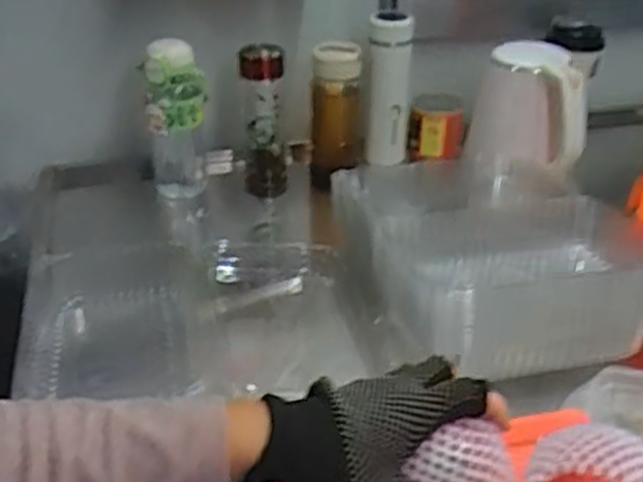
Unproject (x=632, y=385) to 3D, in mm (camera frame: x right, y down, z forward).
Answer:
(249, 116, 607)

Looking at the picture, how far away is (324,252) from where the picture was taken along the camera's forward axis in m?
0.960

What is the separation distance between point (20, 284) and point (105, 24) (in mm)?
456

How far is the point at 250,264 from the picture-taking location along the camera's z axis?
1010mm

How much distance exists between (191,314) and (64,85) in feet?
1.554

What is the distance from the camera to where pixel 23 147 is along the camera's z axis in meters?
1.196

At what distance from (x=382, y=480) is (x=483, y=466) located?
0.218 feet

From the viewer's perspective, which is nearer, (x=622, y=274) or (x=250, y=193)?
(x=622, y=274)

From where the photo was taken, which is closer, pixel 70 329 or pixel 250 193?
pixel 70 329

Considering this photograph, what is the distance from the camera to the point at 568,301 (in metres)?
0.713

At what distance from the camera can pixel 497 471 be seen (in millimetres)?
444

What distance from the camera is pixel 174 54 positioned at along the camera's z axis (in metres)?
1.039

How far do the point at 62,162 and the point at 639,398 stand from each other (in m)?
0.928

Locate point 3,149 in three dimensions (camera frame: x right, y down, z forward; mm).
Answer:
(-503, -144, 1197)

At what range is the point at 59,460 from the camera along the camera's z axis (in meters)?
0.396

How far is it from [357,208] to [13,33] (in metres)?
0.604

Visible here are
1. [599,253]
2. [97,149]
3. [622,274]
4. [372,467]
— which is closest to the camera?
[372,467]

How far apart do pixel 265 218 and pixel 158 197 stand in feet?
0.554

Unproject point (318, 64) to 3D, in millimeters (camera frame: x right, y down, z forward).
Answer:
(-4, -255, 1091)

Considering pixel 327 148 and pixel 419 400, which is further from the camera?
pixel 327 148

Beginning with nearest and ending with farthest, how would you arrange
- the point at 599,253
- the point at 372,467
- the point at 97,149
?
the point at 372,467 < the point at 599,253 < the point at 97,149

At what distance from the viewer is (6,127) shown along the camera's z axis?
46.53 inches

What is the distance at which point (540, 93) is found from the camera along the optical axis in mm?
1061
